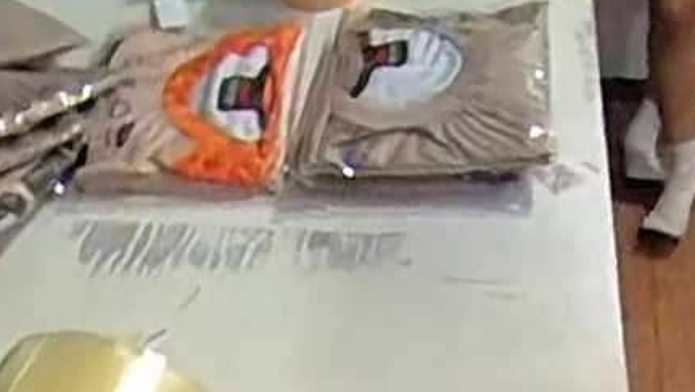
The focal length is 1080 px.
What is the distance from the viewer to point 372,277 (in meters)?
0.727

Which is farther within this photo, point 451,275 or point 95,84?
point 95,84

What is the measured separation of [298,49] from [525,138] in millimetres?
233

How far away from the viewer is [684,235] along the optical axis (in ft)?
5.983

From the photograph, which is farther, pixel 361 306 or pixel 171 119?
pixel 171 119

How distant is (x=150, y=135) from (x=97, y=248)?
0.337 ft

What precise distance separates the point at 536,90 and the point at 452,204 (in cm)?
11.1

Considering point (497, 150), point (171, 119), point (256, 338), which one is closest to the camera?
point (256, 338)

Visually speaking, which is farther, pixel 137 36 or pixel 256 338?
pixel 137 36

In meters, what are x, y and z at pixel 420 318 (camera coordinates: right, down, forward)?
(0.047, 0.079, 0.685)

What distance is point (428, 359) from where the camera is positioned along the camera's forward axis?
65.7cm

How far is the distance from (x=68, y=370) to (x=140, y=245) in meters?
0.260

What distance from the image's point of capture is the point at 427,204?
75.0 centimetres

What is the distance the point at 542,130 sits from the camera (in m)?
0.748

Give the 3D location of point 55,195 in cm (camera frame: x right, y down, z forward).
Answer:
(-21.5, 0.0, 80.8)

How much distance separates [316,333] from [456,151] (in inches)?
6.91

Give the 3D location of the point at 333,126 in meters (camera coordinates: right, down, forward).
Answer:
(-0.009, -0.050, 0.776)

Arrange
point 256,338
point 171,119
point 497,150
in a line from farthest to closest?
1. point 171,119
2. point 497,150
3. point 256,338

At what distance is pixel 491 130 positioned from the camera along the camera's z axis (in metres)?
0.766

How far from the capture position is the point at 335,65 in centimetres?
87.9

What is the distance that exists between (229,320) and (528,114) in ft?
0.849

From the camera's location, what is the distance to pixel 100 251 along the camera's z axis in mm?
777

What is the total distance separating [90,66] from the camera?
0.916 meters
